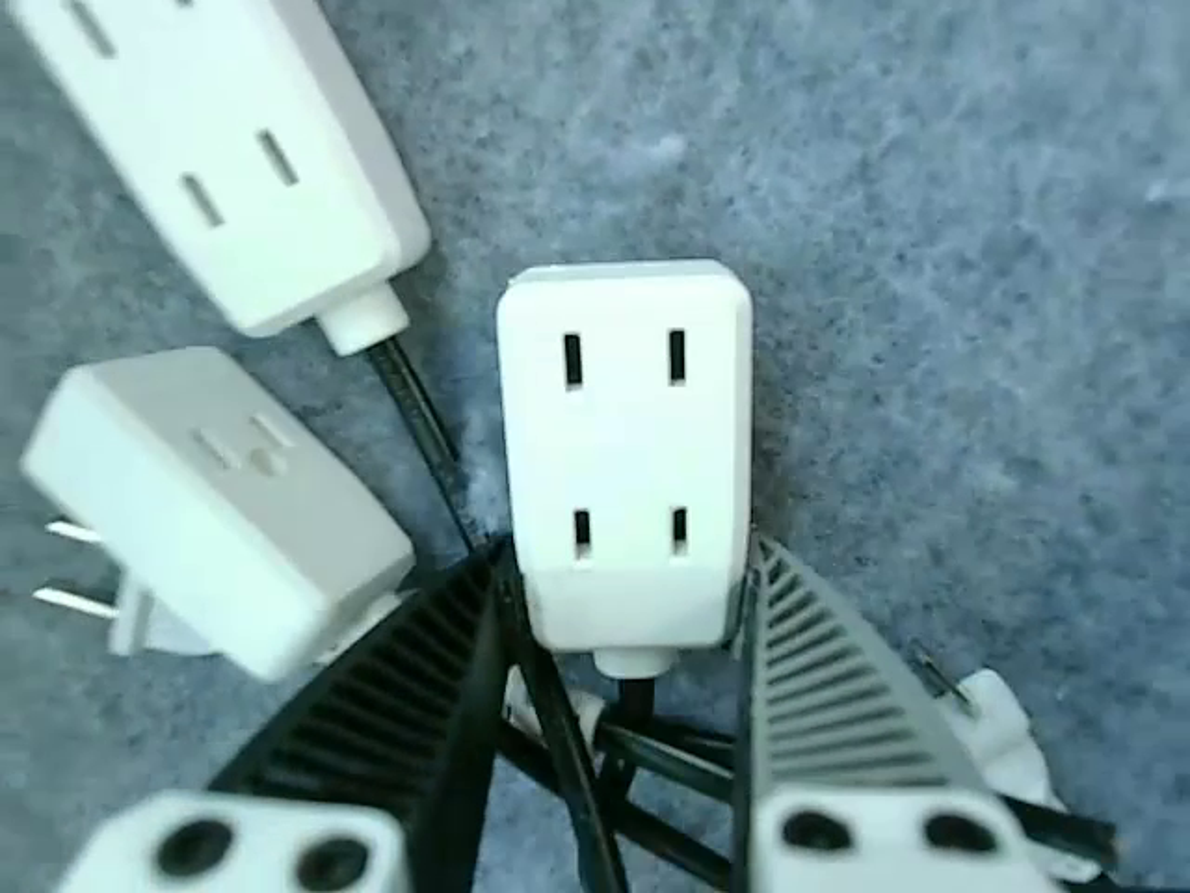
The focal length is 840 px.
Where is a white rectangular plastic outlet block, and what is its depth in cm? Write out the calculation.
Location: (623, 438)
Opposite edges: (508, 459), (750, 452)
Span in pixels = √((750 - 508)² + (459 - 452)²) = 242 px
True span ≈ 3.1 cm
Distance from the camera = focal length · true span / span in pixels = 840 · 3.1 / 242 = 10.8 cm
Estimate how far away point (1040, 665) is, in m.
0.140
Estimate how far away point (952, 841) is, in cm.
7.5
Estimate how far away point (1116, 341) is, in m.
0.121
